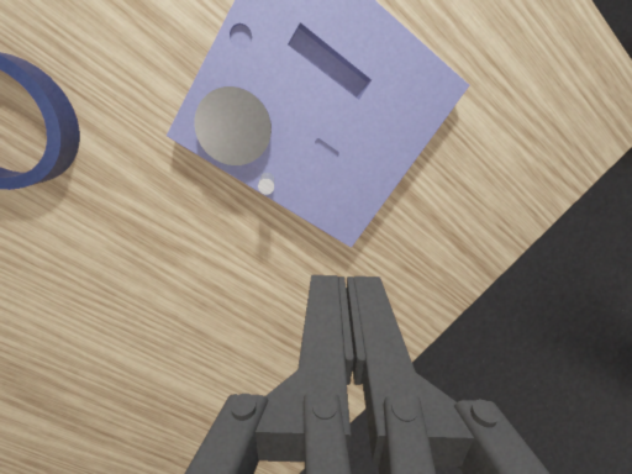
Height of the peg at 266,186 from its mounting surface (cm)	3cm
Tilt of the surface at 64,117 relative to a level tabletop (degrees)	90 deg
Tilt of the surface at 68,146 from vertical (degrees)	0 deg
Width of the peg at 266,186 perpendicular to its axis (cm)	1cm
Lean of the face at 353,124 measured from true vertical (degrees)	90 deg
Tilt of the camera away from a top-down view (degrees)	21 deg
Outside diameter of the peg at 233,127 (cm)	5cm
